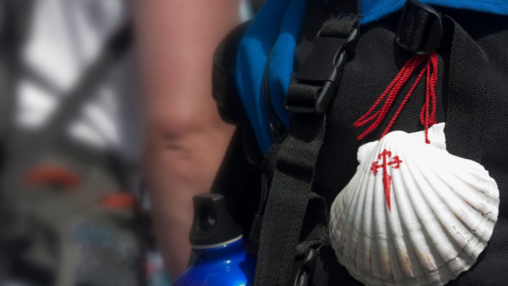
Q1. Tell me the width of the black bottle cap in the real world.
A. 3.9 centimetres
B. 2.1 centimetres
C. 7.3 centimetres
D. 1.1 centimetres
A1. A

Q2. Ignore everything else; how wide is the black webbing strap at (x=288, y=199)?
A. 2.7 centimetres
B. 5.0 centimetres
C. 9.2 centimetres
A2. A

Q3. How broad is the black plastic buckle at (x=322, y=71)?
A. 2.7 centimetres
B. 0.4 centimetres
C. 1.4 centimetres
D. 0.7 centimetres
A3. A

